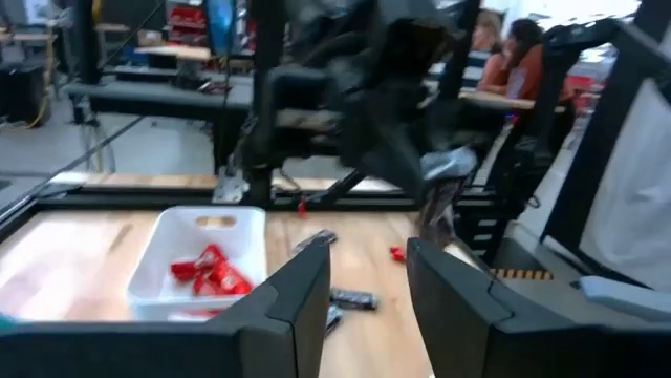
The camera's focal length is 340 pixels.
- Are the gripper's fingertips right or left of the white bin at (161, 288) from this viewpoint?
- Right.
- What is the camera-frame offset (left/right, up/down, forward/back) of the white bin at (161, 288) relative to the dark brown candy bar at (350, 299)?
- Left: 0.24 meters / up: 0.02 meters / back: 0.02 meters.
